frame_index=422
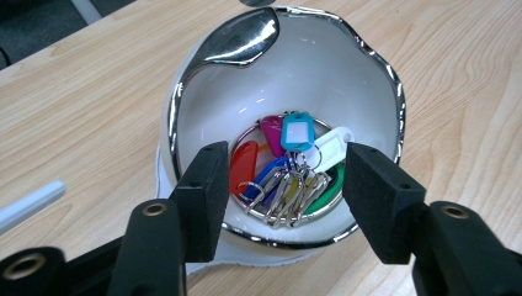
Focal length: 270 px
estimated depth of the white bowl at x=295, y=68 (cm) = 18.2
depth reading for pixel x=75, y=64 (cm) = 26.7
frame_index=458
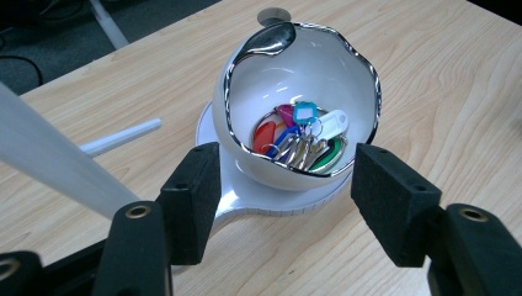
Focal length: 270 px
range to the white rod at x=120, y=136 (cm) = 14.1
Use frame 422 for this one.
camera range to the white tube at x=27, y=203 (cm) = 9.3
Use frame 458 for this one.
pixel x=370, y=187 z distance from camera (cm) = 9.1
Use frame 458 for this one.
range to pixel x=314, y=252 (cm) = 23.0
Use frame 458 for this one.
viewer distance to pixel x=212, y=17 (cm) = 39.1
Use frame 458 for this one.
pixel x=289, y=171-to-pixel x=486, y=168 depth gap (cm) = 9.1
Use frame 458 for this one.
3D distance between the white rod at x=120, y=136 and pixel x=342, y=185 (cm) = 18.7
